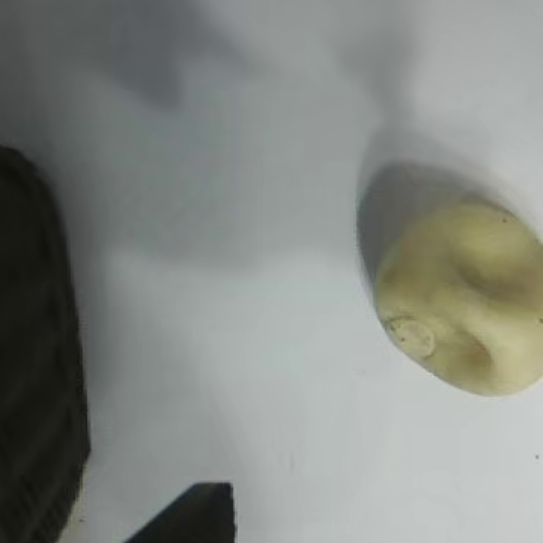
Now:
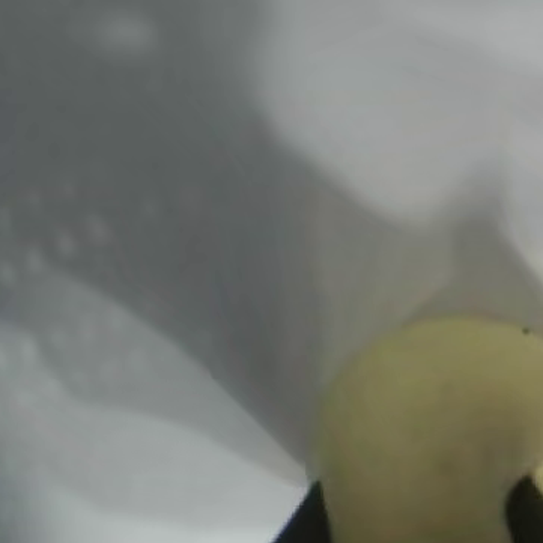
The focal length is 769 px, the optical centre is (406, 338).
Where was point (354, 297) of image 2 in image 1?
[423, 190]
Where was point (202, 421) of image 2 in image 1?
[331, 261]
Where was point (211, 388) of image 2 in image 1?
[338, 241]
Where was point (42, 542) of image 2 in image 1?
[230, 331]
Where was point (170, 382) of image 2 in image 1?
[316, 236]
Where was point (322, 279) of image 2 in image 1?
[407, 179]
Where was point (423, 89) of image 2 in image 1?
[468, 79]
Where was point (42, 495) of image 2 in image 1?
[234, 302]
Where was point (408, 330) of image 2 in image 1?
[452, 208]
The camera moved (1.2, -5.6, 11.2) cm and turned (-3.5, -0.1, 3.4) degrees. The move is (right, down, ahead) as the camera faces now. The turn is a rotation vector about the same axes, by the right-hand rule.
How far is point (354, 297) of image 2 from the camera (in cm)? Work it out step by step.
Match in image 1: (423, 190)
Lens distortion: small
Without the rotation = (423, 190) rotated by (3.5, 0.1, -3.4) degrees = (414, 140)
Disparity in y = 140 - 297 = -157 px
Pixels from centre = 140 - 338 = -198 px
Depth = (focal length * move down - pixels from centre * move ahead) / disparity = (769 * (-5.6) - (-198) * 11.2) / (-157) = (-4306.4 - (-2217.6)) / (-157) = -2088.8 / (-157) = 13.3 cm
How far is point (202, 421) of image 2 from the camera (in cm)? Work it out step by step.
Match in image 1: (331, 261)
Lens distortion: small
Without the rotation = (331, 261) rotated by (3.5, 0.1, -3.4) degrees = (326, 218)
Disparity in y = 218 - 421 = -203 px
Pixels from centre = 218 - 338 = -120 px
Depth = (focal length * move down - pixels from centre * move ahead) / disparity = (769 * (-5.6) - (-120) * 11.2) / (-203) = (-4306.4 - (-1344)) / (-203) = -2962.4 / (-203) = 14.6 cm
